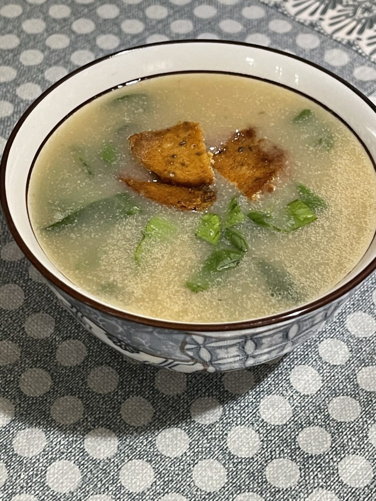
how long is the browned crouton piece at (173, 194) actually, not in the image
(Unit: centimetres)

Around 3.8cm

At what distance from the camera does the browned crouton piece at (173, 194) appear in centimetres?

Around 38.7cm

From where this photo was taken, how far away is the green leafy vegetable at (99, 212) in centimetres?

Around 37.9cm

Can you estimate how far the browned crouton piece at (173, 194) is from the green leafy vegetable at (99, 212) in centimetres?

Around 3.1cm

